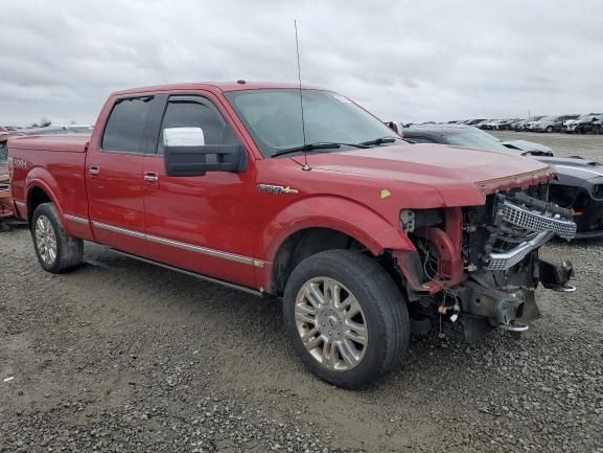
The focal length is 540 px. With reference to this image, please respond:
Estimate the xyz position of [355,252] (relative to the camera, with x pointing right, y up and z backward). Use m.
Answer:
(0.34, -0.16, -3.38)

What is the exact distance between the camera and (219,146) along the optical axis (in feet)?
11.8

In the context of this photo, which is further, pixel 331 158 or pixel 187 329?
pixel 187 329

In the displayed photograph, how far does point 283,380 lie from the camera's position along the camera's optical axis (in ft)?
11.7

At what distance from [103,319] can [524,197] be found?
3.53m

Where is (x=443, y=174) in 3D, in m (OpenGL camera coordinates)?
(0.82, 0.30, -3.16)

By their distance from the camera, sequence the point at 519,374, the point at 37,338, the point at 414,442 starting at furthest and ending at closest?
1. the point at 37,338
2. the point at 519,374
3. the point at 414,442

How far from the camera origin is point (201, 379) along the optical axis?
360 centimetres

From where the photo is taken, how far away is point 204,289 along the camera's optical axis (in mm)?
5396

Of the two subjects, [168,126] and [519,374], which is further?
[168,126]

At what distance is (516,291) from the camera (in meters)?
3.28

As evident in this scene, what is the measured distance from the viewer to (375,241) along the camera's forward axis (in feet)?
9.95

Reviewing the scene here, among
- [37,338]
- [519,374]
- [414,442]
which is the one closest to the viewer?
[414,442]

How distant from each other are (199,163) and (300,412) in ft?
5.45

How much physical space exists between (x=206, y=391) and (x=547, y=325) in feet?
8.96

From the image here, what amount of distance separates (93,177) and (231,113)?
1.88 m

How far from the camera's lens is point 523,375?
357 cm

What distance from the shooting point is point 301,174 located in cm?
349

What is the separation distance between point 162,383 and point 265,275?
38.9 inches

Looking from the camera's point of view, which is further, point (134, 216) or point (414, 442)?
point (134, 216)

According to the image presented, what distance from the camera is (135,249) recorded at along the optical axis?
16.1 feet

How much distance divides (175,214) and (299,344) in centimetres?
152

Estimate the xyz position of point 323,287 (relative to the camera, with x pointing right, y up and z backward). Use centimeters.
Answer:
(14, -38, -341)
